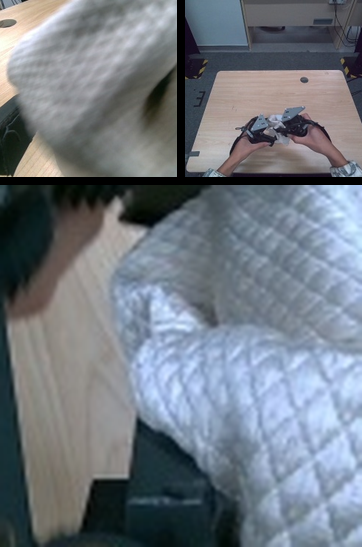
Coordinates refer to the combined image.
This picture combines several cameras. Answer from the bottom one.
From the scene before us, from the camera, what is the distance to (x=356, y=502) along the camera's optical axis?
0.07 m

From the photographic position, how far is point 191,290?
107 millimetres

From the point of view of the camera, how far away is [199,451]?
84 millimetres

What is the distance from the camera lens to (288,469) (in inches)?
2.90

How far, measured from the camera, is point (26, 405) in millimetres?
265

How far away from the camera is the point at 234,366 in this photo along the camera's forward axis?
0.266 feet

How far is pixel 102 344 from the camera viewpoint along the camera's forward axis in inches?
10.92

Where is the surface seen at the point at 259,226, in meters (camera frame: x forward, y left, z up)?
(0.102, -0.010, 0.018)

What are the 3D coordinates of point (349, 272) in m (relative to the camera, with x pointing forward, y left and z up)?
(0.089, -0.019, 0.011)

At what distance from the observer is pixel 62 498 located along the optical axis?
247 millimetres

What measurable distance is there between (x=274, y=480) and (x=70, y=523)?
0.584 ft

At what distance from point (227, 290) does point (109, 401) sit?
16.8cm
